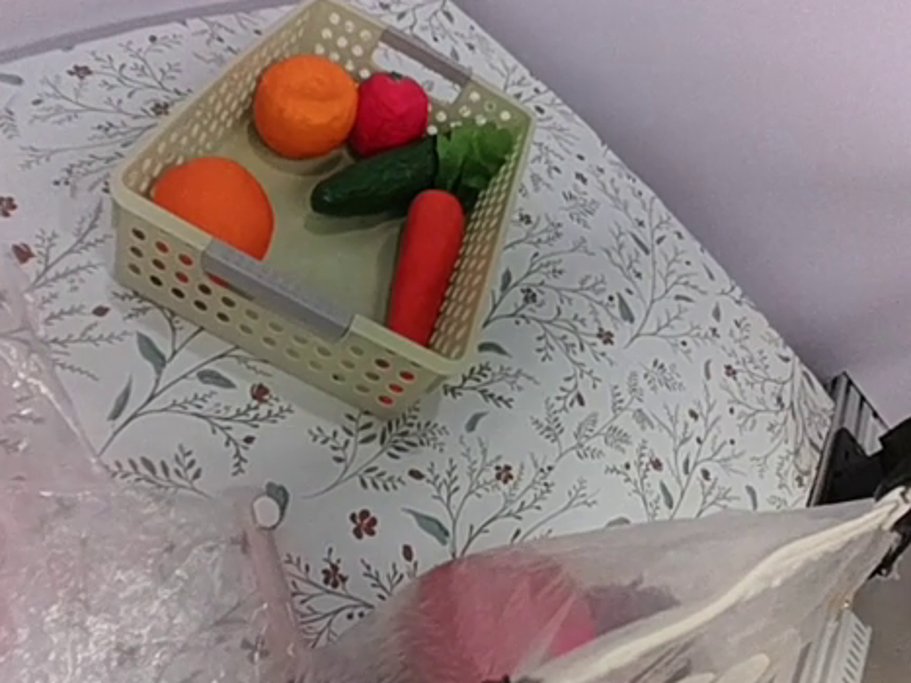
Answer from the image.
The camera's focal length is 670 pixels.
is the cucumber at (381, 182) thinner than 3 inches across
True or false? true
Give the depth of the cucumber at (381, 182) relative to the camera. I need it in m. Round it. approx. 0.44 metres
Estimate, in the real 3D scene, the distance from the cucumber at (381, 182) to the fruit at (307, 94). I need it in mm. approx. 84 millimetres
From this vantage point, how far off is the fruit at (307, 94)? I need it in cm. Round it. approx. 42 centimetres
